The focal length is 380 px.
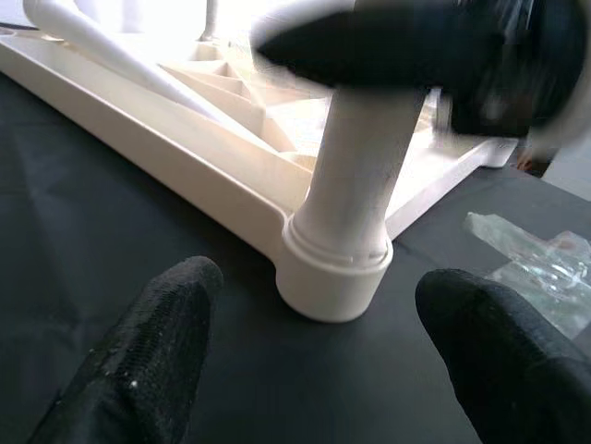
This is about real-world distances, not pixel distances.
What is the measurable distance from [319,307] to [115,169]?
17.6 centimetres

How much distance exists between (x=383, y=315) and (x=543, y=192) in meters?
0.330

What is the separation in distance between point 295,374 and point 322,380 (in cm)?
1.2

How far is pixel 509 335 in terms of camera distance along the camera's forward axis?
0.068 m

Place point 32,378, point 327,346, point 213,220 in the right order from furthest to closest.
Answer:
1. point 213,220
2. point 327,346
3. point 32,378

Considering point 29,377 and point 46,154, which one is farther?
point 46,154

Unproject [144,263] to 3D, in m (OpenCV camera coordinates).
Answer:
(-0.081, 0.021, 0.193)

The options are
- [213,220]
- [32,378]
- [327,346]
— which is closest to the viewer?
[32,378]

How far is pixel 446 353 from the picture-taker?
0.087 metres

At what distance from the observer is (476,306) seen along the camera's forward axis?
0.252 feet

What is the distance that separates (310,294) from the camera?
0.576 ft

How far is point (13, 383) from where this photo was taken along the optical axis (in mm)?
133

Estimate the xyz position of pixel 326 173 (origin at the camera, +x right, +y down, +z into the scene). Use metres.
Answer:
(0.010, -0.020, 0.154)

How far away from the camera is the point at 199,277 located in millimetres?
83

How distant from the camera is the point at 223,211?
0.213 meters

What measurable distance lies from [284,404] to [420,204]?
0.191 meters

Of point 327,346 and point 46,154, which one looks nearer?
point 327,346

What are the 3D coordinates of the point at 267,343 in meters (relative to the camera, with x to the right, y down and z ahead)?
(-0.015, 0.054, 0.168)

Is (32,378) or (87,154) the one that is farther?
(87,154)

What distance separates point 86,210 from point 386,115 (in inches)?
7.06

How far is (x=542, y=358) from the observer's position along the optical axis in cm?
6.1

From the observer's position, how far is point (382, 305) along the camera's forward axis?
20.5cm

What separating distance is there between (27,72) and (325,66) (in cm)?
32.3
